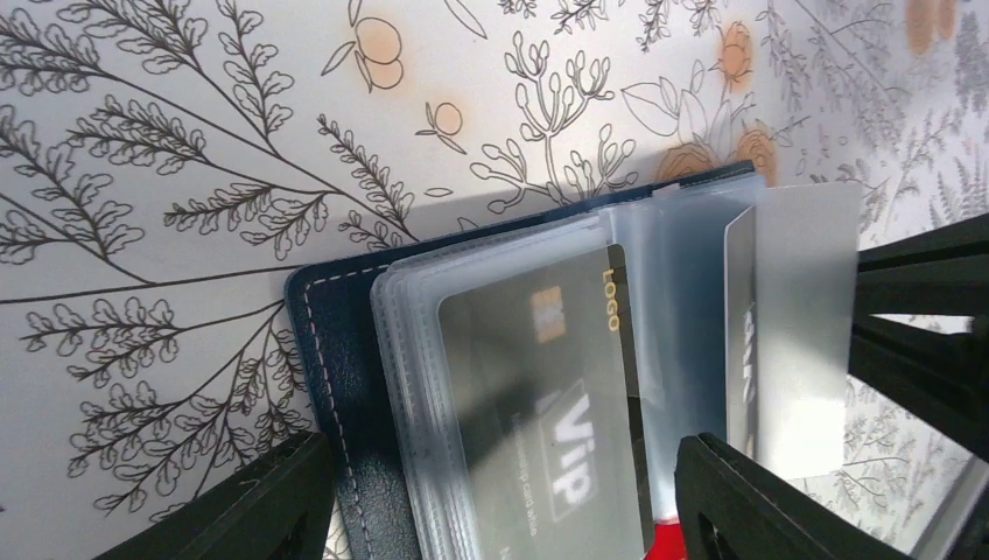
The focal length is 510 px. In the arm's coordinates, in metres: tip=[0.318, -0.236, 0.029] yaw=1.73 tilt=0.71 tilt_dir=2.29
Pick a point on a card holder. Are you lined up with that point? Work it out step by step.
Card holder: at (328, 288)
Spot straight below the gripper: (488, 450)
Offset right in the image ≈ -0.026 m
Offset up in the image ≈ 0.033 m
Image right, in the arm's axes = (cos(yaw), sin(yaw)) = (cos(1.73), sin(1.73)) = (-0.159, 0.987)
Image up, in the arm's axes = (-sin(yaw), cos(yaw)) = (-0.987, -0.159)
Move = offset right × image right + offset up × image up = -0.026 × (-0.159, 0.987) + 0.033 × (-0.987, -0.159) = (-0.028, -0.031) m
Target = tip + move = (0.318, -0.236) + (-0.028, -0.031) = (0.290, -0.267) m
Distance to move = √((-0.028)² + (-0.031)²) = 0.042 m
Lined up (within 0.02 m)? 0.042 ≥ 0.02, so no
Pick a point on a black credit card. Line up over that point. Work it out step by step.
Black credit card: at (537, 327)
Spot straight below the gripper: (488, 450)
Offset right in the image ≈ 0.013 m
Offset up in the image ≈ 0.023 m
Image right, in the arm's axes = (cos(yaw), sin(yaw)) = (cos(1.73), sin(1.73)) = (-0.159, 0.987)
Image up, in the arm's axes = (-sin(yaw), cos(yaw)) = (-0.987, -0.159)
Move = offset right × image right + offset up × image up = 0.013 × (-0.159, 0.987) + 0.023 × (-0.987, -0.159) = (-0.025, 0.009) m
Target = tip + move = (0.318, -0.236) + (-0.025, 0.009) = (0.293, -0.227) m
Distance to move = √((-0.025)² + 0.009²) = 0.027 m
Lined up to begin with (within 0.02 m)? 0.027 ≥ 0.02, so no
